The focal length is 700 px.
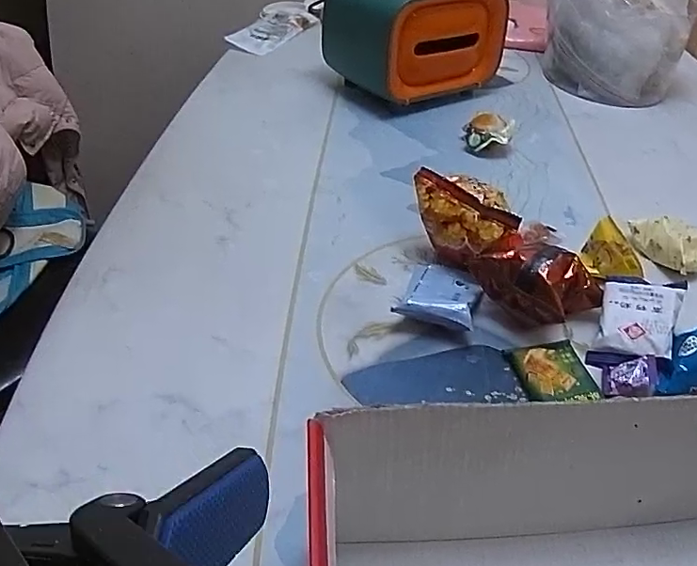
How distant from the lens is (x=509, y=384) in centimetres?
48.1

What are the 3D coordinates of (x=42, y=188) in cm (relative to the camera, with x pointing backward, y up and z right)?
(-115.3, 16.2, -54.5)

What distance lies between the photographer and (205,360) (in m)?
0.496

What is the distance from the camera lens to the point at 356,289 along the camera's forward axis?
1.845ft

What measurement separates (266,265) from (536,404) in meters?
0.314

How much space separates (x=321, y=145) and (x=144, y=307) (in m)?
0.303

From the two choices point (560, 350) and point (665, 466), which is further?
point (560, 350)

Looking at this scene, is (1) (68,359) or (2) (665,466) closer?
(2) (665,466)

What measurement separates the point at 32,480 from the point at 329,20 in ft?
2.048

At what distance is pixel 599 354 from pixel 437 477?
0.210 m

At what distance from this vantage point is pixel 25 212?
110.2cm

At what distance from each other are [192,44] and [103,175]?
0.375 meters

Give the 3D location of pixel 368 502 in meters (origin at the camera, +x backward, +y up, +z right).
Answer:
(-0.355, -0.114, 0.008)

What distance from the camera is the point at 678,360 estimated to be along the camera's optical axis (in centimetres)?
46.8

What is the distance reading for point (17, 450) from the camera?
1.387ft

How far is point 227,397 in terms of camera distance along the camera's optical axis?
469 millimetres

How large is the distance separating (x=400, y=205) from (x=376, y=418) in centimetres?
36.9

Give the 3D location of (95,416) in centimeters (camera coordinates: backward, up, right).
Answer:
(-45.1, -8.7, -17.4)

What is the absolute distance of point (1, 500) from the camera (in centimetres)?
39.1

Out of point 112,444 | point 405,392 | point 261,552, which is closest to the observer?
point 261,552

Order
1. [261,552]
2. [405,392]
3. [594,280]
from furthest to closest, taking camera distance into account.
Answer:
[594,280]
[405,392]
[261,552]

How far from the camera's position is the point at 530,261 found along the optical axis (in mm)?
500

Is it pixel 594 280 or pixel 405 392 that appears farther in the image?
pixel 594 280
